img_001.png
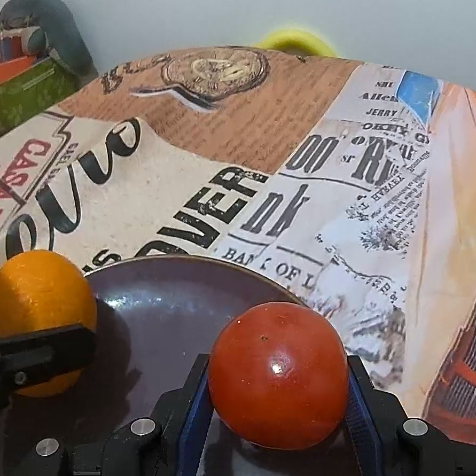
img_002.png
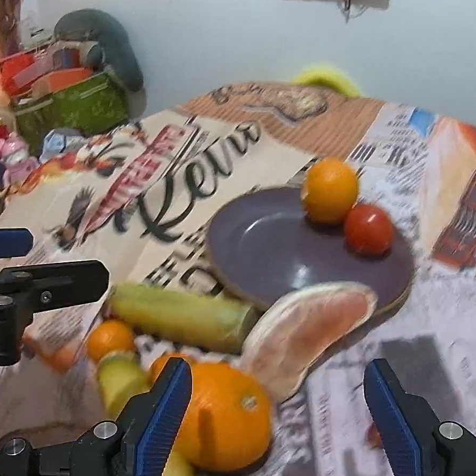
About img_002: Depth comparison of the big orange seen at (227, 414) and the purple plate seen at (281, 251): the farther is the purple plate.
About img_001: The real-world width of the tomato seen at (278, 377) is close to 4cm.
